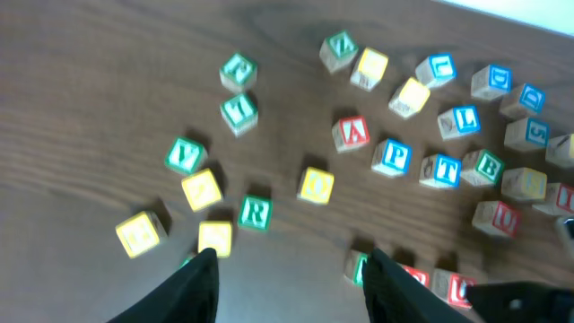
Which way along the image's horizontal axis does the yellow block located at 200,185 need to go to meet the yellow-edged block located at 316,188? Reply with left or right.
Right
Is the yellow block located at 200,185 too broad to fit between fingers with a 0.05 m opening?
No
So the gripper opens to 0.01 m. Is the yellow-edged block located at 316,188 too wide for it?
Yes
